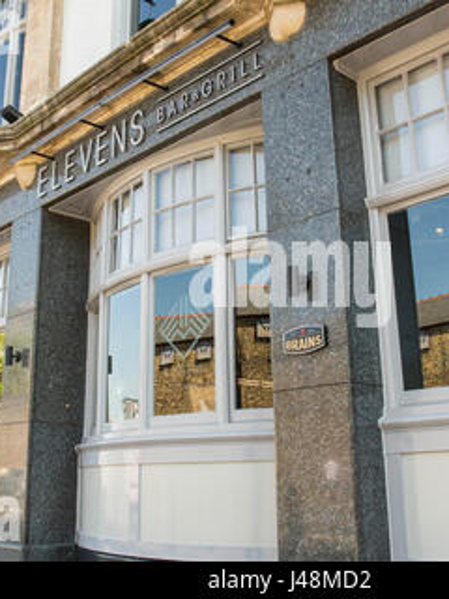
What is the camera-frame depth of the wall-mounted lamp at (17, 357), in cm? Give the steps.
Edge pixels: (4, 356), (29, 356)
Real size across the view: about 27.2 cm
Apparent size = 29 - 4 = 25 px
Focal length: about 620 px
Depth = focal length * real size / apparent size = 620 * 27.2 / 25 = 674.6 cm
